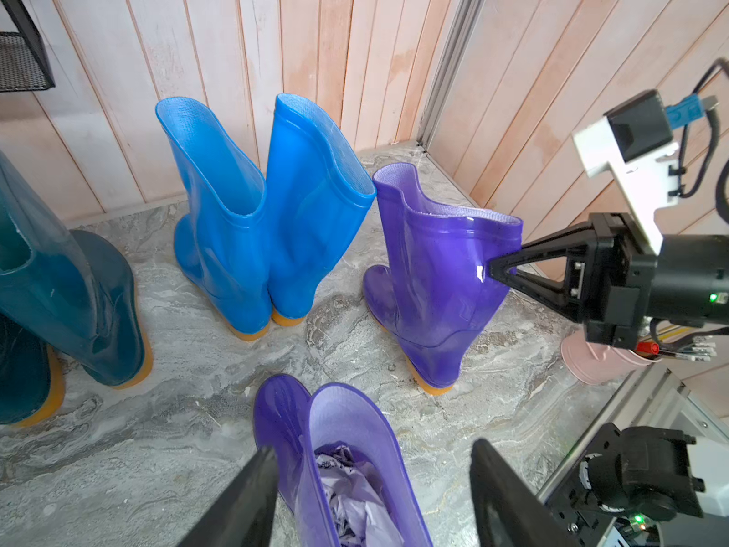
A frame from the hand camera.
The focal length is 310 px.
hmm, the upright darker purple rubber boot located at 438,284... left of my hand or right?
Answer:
Right
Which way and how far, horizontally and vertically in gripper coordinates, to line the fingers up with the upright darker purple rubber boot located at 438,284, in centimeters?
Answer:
6.1 cm right, 4.9 cm down
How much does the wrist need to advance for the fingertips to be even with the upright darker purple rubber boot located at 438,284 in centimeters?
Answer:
20.0 cm
